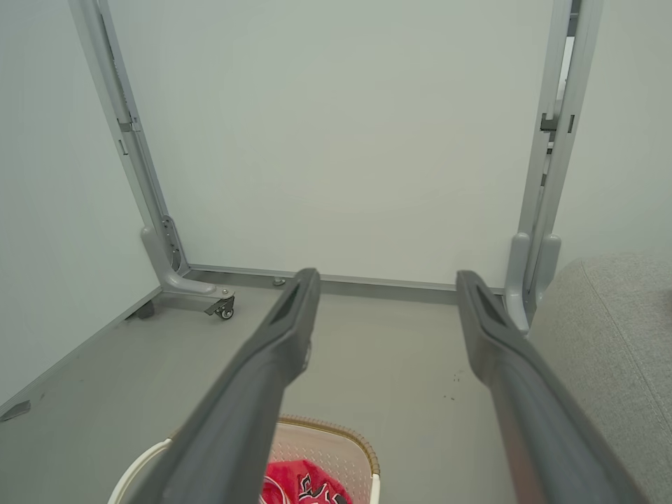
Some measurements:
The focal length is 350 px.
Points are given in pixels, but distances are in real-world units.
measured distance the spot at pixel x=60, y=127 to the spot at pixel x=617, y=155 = 1.11 m.
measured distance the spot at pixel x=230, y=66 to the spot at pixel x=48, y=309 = 0.63 m.
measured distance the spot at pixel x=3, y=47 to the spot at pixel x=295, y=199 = 0.59 m.
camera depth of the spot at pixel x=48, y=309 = 0.72 m.
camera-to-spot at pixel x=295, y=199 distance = 0.89 m.
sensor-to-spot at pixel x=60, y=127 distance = 0.71 m.
